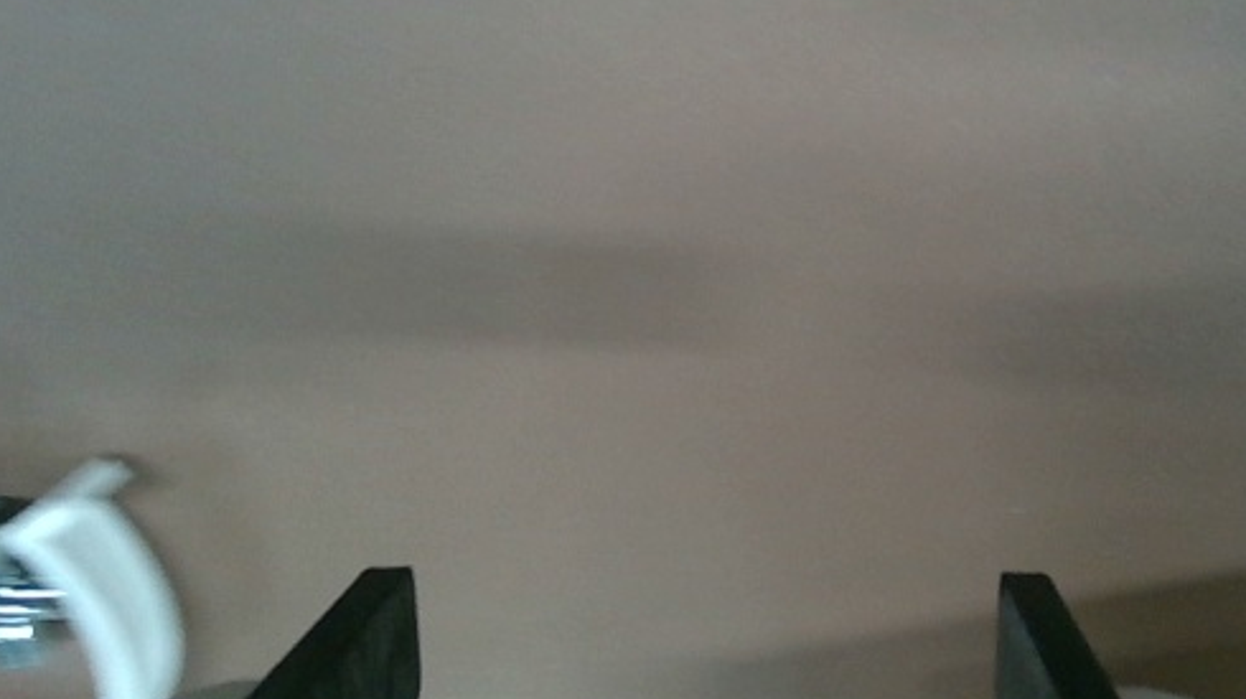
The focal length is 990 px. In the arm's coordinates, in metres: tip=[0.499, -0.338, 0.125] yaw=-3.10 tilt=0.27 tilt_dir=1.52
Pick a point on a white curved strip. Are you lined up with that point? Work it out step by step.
White curved strip: pixel (102, 601)
Where the gripper would land: (742, 313)
Offset right in the image ≈ -0.205 m
Offset up in the image ≈ -0.091 m
Image right, in the arm's axes = (cos(yaw), sin(yaw)) = (cos(-3.10), sin(-3.10)) = (-0.999, -0.042)
Image up, in the arm's axes = (-sin(yaw), cos(yaw)) = (0.042, -0.999)
Move = offset right × image right + offset up × image up = -0.205 × (-0.999, -0.042) + (-0.091) × (0.042, -0.999) = (0.201, 0.100) m
Goal = tip + move = (0.499, -0.338) + (0.201, 0.100) = (0.700, -0.238) m
Length of the move = √(0.201² + 0.100²) = 0.225 m
Lined up (within 0.02 m)? 0.225 ≥ 0.02, so no
